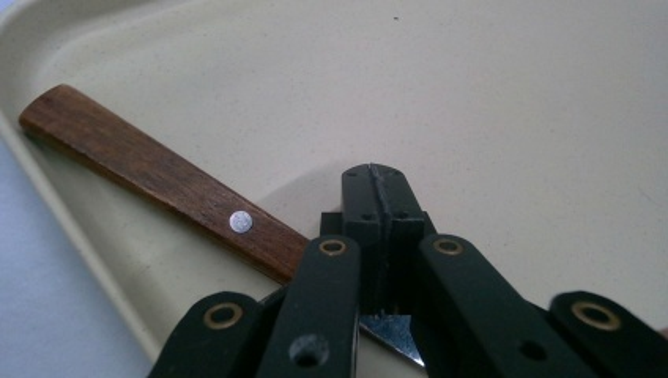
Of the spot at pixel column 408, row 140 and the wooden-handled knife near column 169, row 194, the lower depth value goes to the wooden-handled knife near column 169, row 194.
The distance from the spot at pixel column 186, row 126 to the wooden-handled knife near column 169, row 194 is 28 mm.
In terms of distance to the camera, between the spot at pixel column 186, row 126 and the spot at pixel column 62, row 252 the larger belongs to the spot at pixel column 186, row 126.
